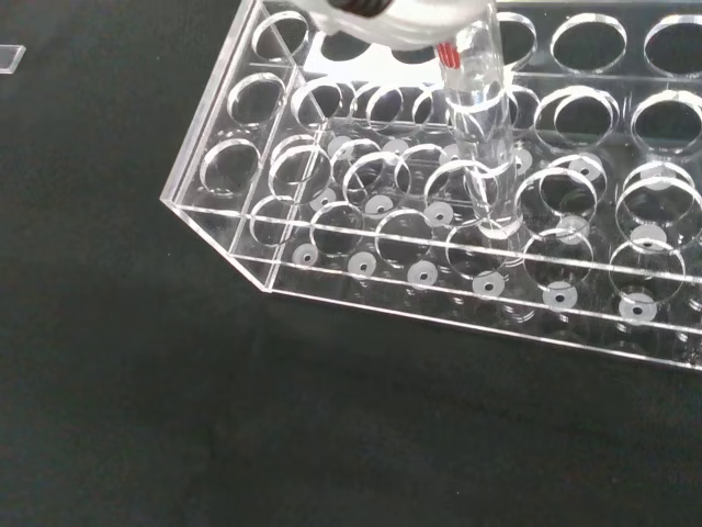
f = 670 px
So how far away from us is the test tube at pixel (483, 143) in this picture? A rough figure will do. 184 millimeters
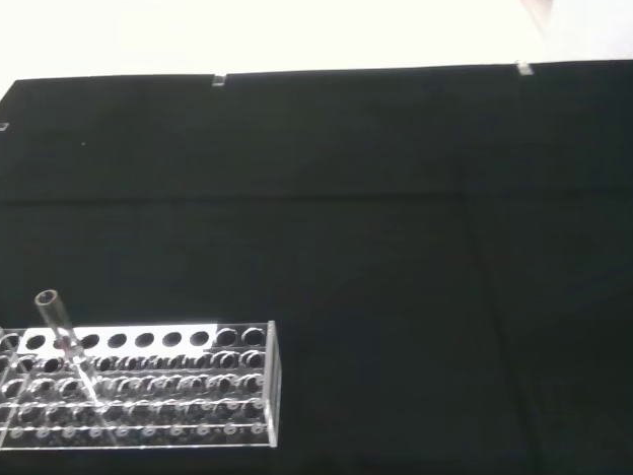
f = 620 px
So how far away from us is the test tube at pixel (61, 327) in this picture? A rough figure will do. 486 millimeters
